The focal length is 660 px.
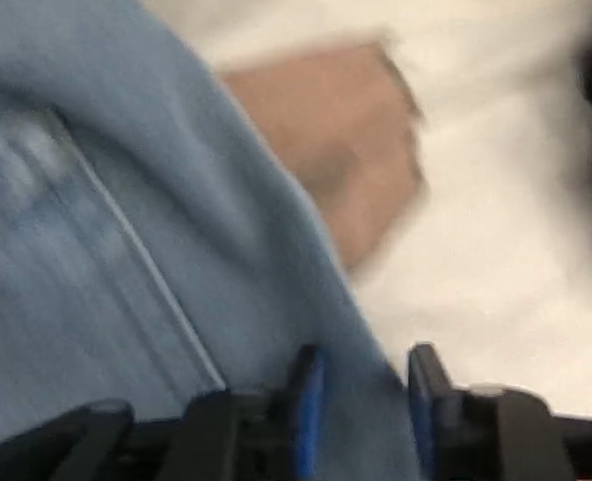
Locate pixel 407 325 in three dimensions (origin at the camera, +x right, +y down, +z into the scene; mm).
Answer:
(31, 24, 177)

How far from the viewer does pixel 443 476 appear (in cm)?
10.3

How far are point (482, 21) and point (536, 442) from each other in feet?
0.450

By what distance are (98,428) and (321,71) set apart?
0.106 m

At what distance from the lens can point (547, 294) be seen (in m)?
0.199

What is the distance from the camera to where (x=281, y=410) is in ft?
0.353

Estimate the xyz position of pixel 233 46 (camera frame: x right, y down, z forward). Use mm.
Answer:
(-16, -48, 157)

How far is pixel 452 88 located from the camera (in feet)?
0.578

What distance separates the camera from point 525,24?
188 mm

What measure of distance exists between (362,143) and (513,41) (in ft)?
0.212

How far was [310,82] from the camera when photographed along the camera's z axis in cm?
16.2

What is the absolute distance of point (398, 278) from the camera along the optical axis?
6.87 inches

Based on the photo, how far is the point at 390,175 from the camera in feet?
0.559

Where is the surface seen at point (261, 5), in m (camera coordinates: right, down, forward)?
(-0.010, -0.060, 0.158)

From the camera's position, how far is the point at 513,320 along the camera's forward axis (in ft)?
0.635
